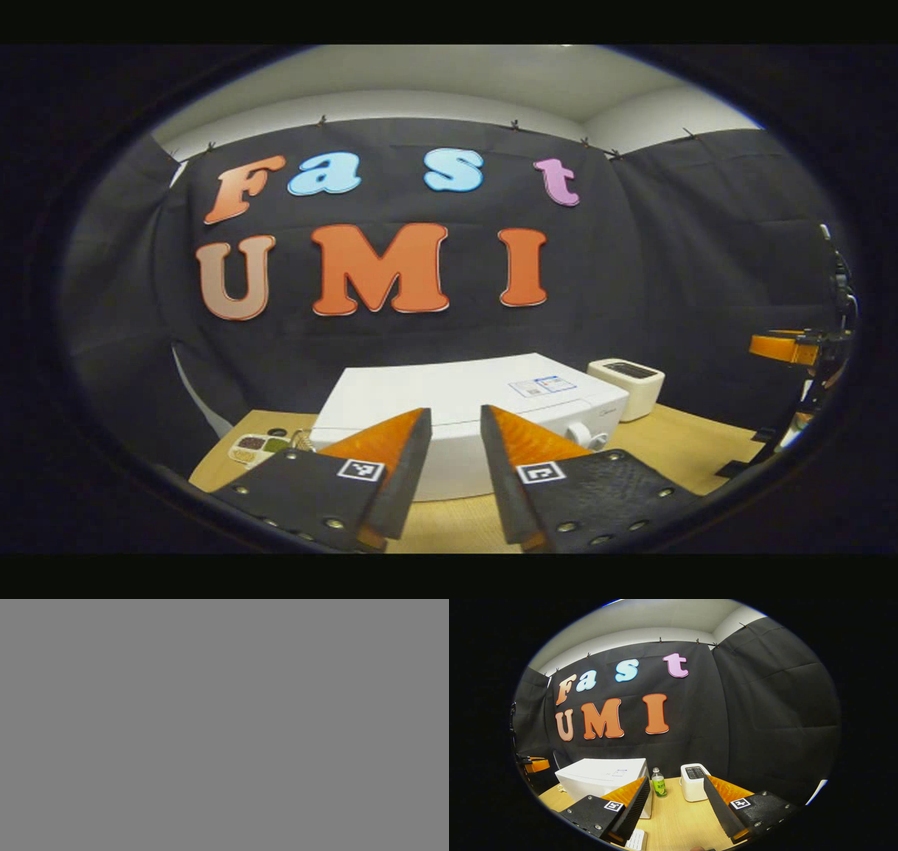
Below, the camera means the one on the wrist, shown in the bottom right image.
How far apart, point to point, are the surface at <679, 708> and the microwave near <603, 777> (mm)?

Somewhere around 630 millimeters.

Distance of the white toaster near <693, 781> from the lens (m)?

0.386 meters or so.

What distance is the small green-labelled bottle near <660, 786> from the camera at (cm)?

Close to 44.3 centimeters.

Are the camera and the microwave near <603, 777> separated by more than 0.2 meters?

Yes.

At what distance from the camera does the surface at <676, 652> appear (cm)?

Around 73.9 centimeters.

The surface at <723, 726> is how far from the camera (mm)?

781 millimeters.

